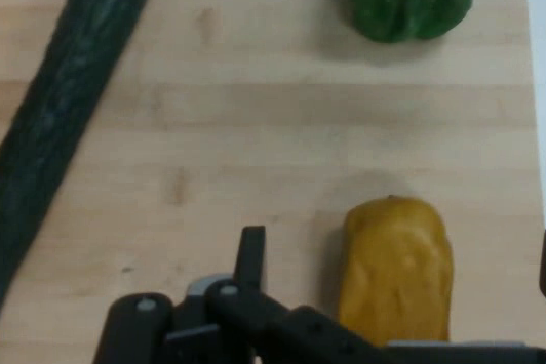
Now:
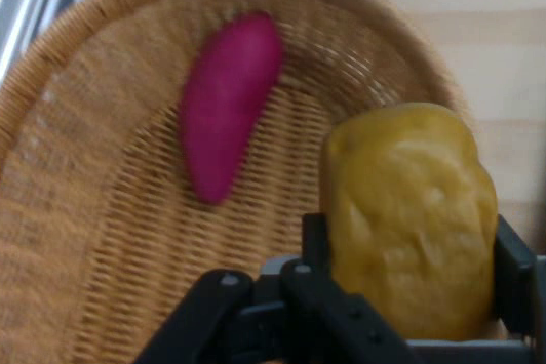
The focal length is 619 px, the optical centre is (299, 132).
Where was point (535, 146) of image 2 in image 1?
[47, 30]
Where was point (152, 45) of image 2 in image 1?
out of view
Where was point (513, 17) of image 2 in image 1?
out of view
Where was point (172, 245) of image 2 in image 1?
out of view
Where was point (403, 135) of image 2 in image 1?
moved
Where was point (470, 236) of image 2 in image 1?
moved
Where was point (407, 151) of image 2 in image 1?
moved
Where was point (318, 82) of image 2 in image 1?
out of view
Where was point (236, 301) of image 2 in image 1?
on the gripper
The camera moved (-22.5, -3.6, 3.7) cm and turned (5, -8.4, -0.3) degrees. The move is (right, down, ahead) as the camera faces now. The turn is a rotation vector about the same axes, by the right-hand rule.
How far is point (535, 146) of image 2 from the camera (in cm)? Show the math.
In image 1: (47, 30)
Lens distortion: small
With the camera's turn undone = (47, 30) rotated by (-5, 8.4, 0.3) degrees = (150, 87)
Shift in x = 150 - 535 = -385 px
Pixels from centre = 150 - 299 = -149 px
Depth = (focal length * move right - pixels from centre * move ahead) / shift = (619 * (-22.5) - (-149) * 3.7) / (-385) = (-13927.5 - (-551.3)) / (-385) = -13376.2 / (-385) = 34.7 cm
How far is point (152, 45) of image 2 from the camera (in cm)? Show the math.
In image 1: out of view, so can't triangulate
Depth by eye: about 38.2 cm
